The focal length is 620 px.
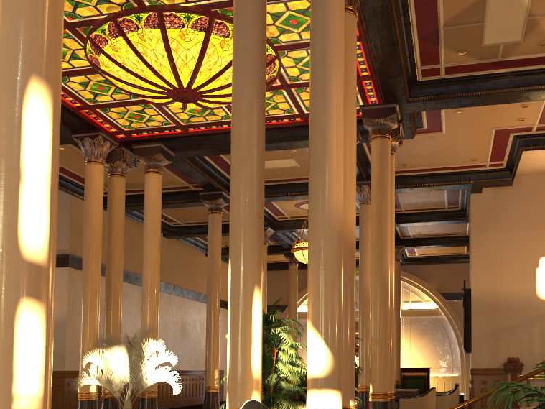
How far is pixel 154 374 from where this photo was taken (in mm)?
11741

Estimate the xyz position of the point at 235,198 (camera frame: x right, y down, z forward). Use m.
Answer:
(-0.38, -0.05, 6.48)

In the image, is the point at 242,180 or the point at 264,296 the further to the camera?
the point at 264,296

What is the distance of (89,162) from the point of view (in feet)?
41.9

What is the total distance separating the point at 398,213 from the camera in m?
19.6

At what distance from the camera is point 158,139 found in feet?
45.3

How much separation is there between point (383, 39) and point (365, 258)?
684 centimetres

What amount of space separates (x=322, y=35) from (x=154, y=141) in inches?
309

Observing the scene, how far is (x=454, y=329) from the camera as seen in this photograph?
85.2 ft

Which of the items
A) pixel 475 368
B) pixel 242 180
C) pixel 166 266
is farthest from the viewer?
pixel 166 266

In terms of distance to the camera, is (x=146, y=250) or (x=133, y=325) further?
(x=133, y=325)

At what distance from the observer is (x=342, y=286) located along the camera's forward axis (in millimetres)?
6078

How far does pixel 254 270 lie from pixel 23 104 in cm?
345

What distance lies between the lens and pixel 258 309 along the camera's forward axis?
621 centimetres

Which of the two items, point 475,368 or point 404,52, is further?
point 475,368

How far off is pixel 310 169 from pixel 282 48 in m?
4.21

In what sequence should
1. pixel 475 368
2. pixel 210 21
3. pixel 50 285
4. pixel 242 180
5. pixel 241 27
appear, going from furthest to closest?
pixel 475 368 > pixel 210 21 > pixel 241 27 > pixel 242 180 > pixel 50 285

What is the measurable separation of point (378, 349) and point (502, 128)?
5542 mm

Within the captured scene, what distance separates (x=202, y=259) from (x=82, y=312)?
517 inches

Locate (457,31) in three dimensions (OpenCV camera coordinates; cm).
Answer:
(265, -246, 962)

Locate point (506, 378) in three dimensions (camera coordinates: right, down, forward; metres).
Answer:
(5.97, 4.31, 14.94)

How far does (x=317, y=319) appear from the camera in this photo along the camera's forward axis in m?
5.92

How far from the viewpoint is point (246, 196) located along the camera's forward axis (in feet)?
21.1
